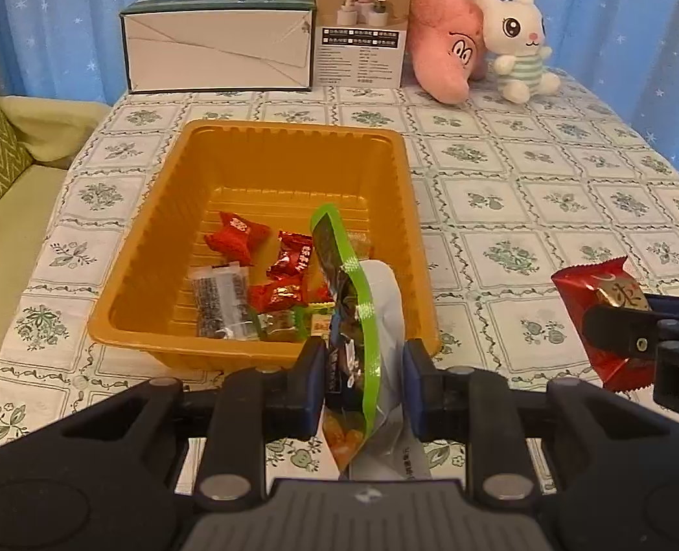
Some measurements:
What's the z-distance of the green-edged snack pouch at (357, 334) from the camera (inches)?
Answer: 5.4 in
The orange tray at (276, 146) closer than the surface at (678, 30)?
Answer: yes
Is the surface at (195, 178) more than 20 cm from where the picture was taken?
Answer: yes
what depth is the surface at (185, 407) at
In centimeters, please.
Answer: 9.4 cm
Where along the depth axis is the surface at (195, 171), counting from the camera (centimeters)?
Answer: 44.0 cm
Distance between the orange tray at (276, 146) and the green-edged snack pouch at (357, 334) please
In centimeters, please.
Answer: 36.0 cm
